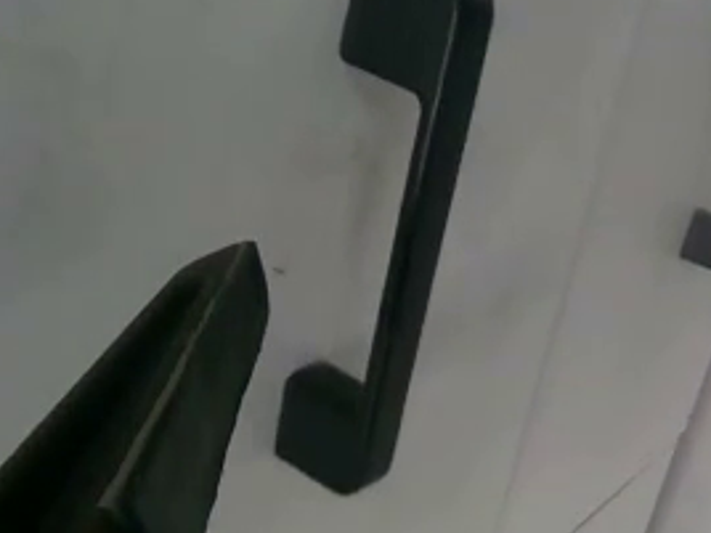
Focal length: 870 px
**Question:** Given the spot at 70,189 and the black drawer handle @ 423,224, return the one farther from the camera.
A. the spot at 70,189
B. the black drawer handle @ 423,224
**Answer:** B

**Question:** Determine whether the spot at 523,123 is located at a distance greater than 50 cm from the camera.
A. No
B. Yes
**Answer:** A

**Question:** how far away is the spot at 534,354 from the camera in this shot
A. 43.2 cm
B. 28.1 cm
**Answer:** B

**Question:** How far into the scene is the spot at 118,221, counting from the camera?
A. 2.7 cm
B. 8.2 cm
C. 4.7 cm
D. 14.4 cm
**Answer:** D

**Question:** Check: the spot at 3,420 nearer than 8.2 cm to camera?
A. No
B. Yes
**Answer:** A

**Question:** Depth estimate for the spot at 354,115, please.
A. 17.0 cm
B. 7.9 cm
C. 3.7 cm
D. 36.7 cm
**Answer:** A

